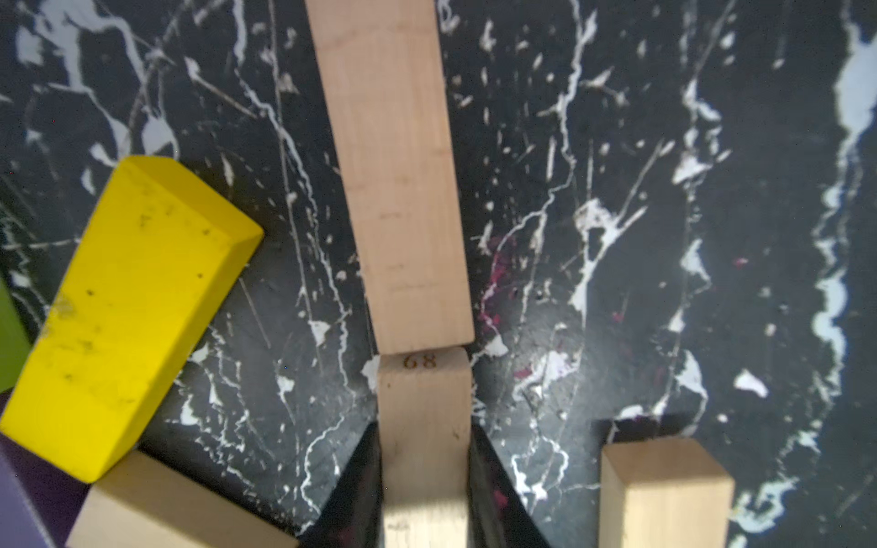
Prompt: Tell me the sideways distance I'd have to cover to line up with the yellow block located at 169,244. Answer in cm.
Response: 6.1 centimetres left

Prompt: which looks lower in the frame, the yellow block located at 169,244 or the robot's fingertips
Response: the robot's fingertips

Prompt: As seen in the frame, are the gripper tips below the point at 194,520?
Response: no

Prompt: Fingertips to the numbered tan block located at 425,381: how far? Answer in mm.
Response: 30 millimetres

